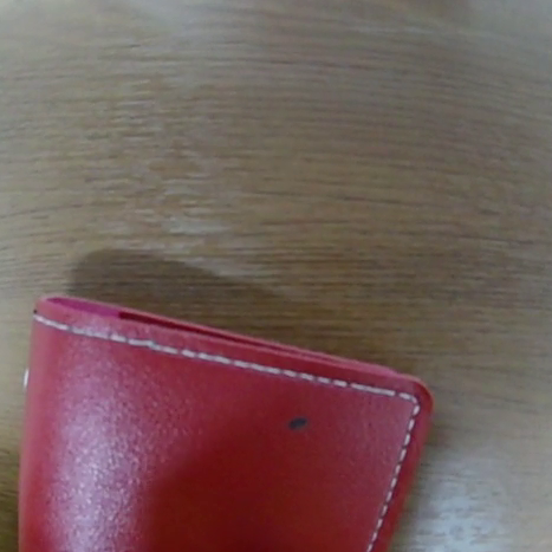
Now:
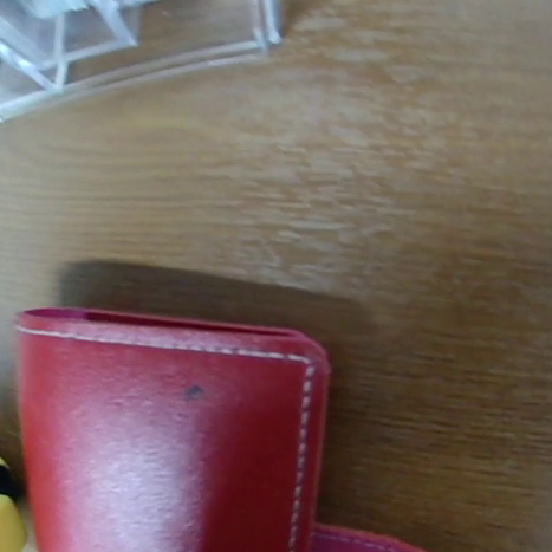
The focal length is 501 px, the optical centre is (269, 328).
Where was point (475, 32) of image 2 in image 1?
out of view
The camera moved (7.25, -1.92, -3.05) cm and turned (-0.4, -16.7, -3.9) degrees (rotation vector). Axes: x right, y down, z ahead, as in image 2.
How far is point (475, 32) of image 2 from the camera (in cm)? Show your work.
Same point in image 1: out of view, so can't triangulate
Depth ≈ 8.0 cm
